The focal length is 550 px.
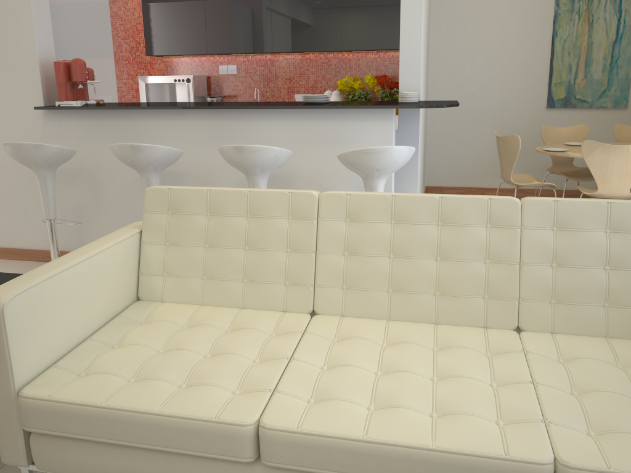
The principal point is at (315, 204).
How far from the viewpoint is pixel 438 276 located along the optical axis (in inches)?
82.8

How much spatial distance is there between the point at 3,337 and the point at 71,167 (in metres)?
2.65

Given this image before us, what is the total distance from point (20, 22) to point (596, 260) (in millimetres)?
3966

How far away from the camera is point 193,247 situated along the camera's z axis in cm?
233

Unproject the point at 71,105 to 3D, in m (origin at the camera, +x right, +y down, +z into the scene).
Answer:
(-1.75, -0.71, 3.90)

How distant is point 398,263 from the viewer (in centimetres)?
214

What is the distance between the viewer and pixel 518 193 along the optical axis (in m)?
6.41

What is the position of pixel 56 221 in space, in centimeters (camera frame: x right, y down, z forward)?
(-199, 13, 421)

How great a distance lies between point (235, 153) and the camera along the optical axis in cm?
317

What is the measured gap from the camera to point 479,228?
209cm

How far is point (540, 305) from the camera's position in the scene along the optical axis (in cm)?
202

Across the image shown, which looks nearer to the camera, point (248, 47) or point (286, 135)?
point (286, 135)

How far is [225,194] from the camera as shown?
2.31 meters

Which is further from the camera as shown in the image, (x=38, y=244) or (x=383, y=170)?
(x=38, y=244)

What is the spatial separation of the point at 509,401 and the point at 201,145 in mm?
2776

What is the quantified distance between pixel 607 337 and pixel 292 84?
17.4ft

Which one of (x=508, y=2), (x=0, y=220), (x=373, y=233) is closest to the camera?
(x=373, y=233)

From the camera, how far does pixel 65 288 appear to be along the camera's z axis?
191 centimetres

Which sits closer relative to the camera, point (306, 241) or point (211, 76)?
point (306, 241)

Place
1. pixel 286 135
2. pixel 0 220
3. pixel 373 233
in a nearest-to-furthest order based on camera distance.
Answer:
1. pixel 373 233
2. pixel 286 135
3. pixel 0 220

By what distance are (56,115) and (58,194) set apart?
0.60m

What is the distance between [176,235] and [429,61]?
15.6ft

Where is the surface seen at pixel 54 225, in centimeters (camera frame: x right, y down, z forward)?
(-182, 15, 380)
